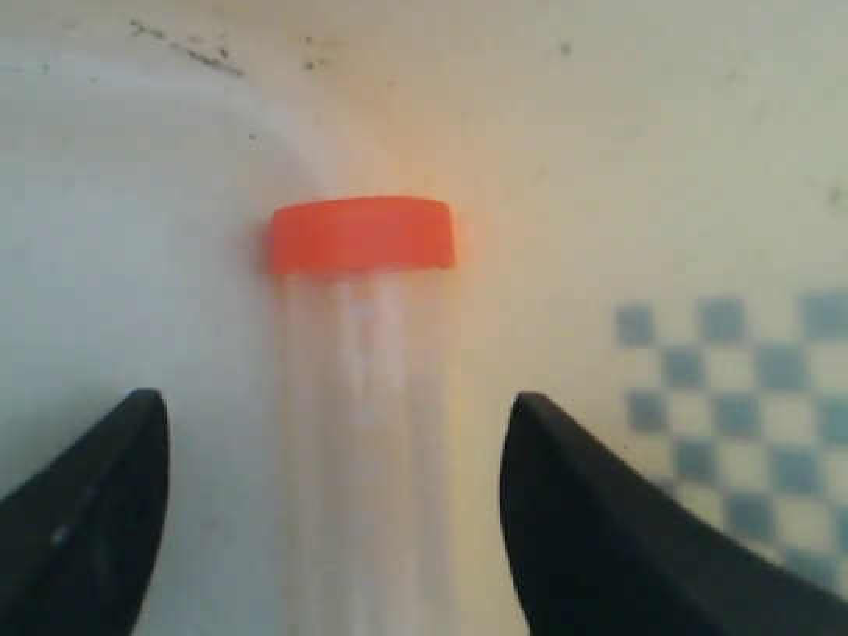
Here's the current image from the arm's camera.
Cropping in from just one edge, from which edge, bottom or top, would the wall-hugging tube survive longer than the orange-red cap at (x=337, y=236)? top
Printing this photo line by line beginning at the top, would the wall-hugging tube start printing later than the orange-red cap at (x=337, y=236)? yes
